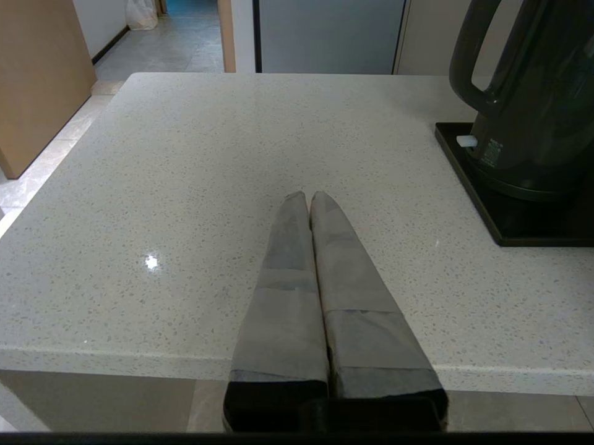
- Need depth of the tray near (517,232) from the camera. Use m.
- The camera is 0.445 metres from the tray near (517,232).
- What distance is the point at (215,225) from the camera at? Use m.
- Around 0.451 metres.
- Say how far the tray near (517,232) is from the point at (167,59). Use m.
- Close to 2.703 metres.
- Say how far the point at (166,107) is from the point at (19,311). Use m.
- Estimated: 0.409 metres.
